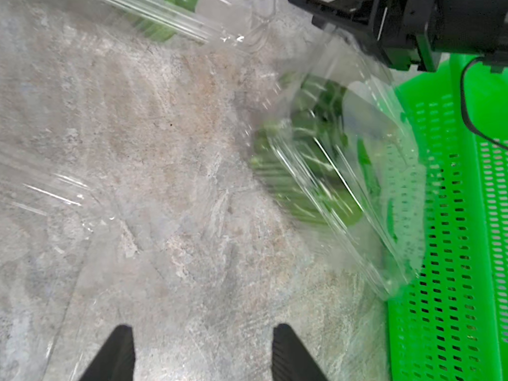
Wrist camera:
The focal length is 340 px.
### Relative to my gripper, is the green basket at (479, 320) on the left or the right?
Right

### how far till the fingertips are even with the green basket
10.9 centimeters

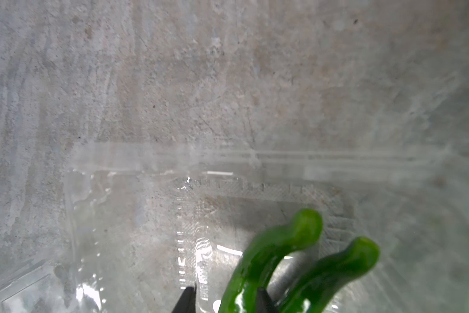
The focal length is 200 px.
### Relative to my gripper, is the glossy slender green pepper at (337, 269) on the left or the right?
Right

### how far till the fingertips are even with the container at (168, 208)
5.4 centimeters

